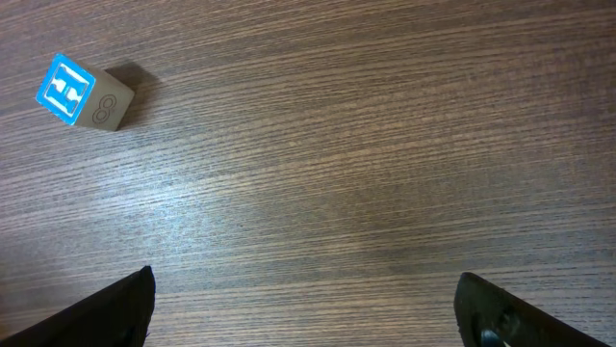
I need to center on the ball-printed cube. Shift left or right?
Left.
Up or down from the gripper's aim in the wrist cam: how far to the ball-printed cube, in centimeters? Round it. Say it as you would aloud.
Four centimetres up.
